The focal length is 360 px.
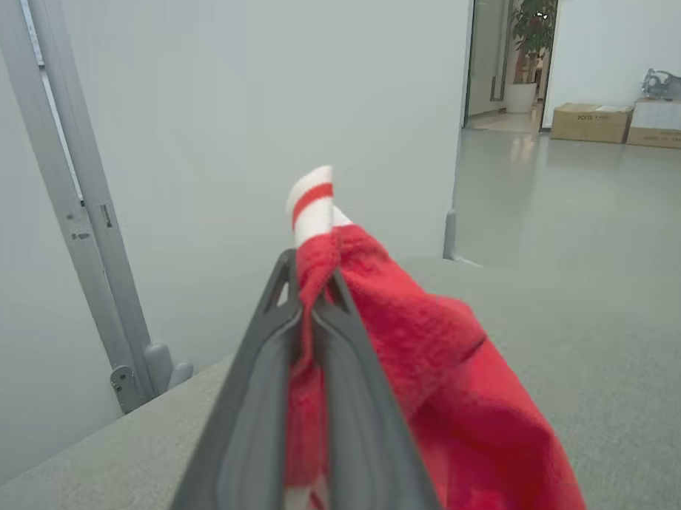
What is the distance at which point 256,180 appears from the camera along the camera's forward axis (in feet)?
1.67

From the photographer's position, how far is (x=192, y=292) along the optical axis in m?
0.48

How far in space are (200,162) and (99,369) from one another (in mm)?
294

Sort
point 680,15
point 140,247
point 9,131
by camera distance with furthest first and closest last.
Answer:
point 680,15 → point 140,247 → point 9,131

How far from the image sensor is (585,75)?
2.90 m

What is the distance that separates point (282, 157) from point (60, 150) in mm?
284

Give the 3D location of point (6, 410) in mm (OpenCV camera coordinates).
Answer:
(-377, 179, 360)

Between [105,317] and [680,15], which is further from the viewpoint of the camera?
[680,15]

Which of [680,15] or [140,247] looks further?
[680,15]

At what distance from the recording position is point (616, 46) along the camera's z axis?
106.81 inches

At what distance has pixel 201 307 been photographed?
0.50 metres

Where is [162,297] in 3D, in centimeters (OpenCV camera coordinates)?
(-23.5, 5.7, 45.7)

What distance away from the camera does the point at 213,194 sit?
18.45 inches

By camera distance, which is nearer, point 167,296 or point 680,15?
point 167,296

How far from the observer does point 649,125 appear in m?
2.64

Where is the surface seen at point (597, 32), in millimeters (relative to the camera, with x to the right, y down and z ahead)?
(1883, -1638, 2755)

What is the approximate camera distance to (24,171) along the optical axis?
322mm

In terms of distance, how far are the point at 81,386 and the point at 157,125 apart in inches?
13.25

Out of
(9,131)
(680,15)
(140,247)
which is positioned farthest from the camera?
(680,15)

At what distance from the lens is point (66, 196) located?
13.92 inches

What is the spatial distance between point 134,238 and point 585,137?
10.965 feet

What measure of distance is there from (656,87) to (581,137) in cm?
53.2

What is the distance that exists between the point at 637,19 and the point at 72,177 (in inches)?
141.10
